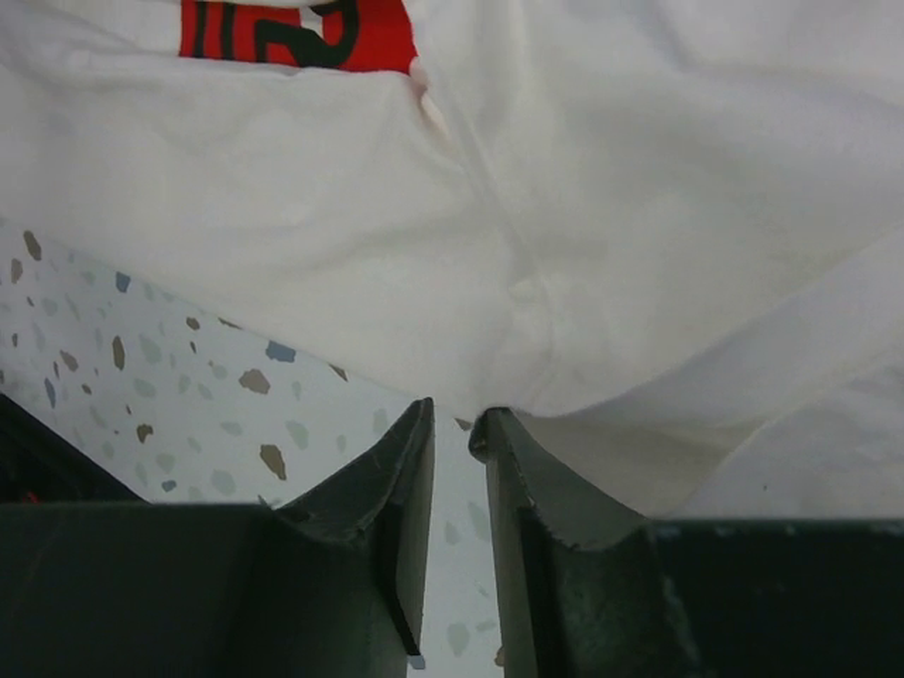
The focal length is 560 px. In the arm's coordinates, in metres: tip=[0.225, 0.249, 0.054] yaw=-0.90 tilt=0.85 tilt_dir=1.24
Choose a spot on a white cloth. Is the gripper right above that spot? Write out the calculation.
White cloth: pixel (644, 233)
Going straight down, the gripper lands at: (515, 386)
Error right in the picture ≈ 0.038 m
Error up in the picture ≈ 0.048 m
Picture right, in the arm's axes = (cos(yaw), sin(yaw)) = (cos(-0.90), sin(-0.90)) = (0.622, -0.783)
Picture up, in the arm's axes = (-sin(yaw), cos(yaw)) = (0.783, 0.622)
Move = error right × picture right + error up × picture up = 0.038 × (0.622, -0.783) + 0.048 × (0.783, 0.622) = (0.061, 0.000) m
New position = tip + move = (0.225, 0.249) + (0.061, 0.000) = (0.286, 0.249) m
Length of the move = √(0.061² + 0.000²) = 0.061 m
Lined up (within 0.02 m)? 0.061 ≥ 0.02, so no
